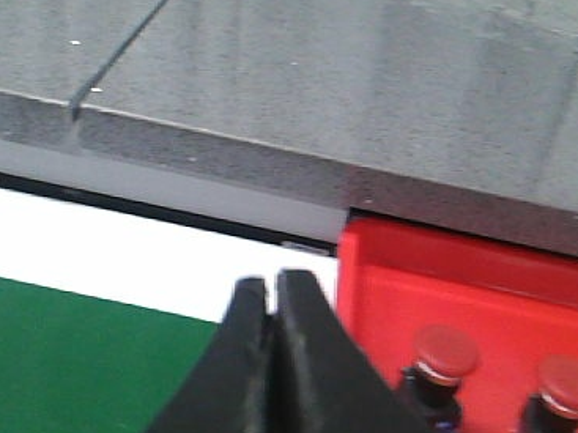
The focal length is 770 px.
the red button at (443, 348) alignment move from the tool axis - Right 0.092 meters; down 0.199 meters.
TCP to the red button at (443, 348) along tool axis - 0.264 meters.
